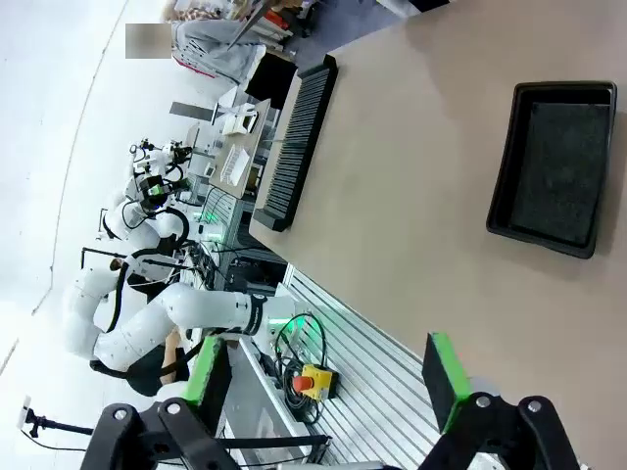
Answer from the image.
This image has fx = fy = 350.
The spot at pixel (102, 69) from the spot at pixel (329, 369), distance? Give it in cm. No need to be exact.
Answer: 490 centimeters.
Ranking the spot at pixel (26, 234) and the spot at pixel (503, 149) by distance from the camera, which comes out farther?
Answer: The spot at pixel (26, 234).
Report the depth value at the spot at pixel (102, 69). Give it in cm. No need to be exact.
Answer: 375 centimeters.
What's nearer the camera in this picture, the spot at pixel (329, 369) or the spot at pixel (87, 14)?
Answer: The spot at pixel (329, 369).
What's the distance to the spot at pixel (142, 132) from the camera position? Give it in cm. No need to be exact.
Answer: 440 centimeters.
depth of the spot at pixel (57, 212)
Give it in cm. No need to be exact.
Answer: 409 centimeters.
Based on this photo, what's the distance between the spot at pixel (142, 132) and the spot at pixel (87, 14)? Give it in cm. No need to be exact.
Answer: 200 centimeters.
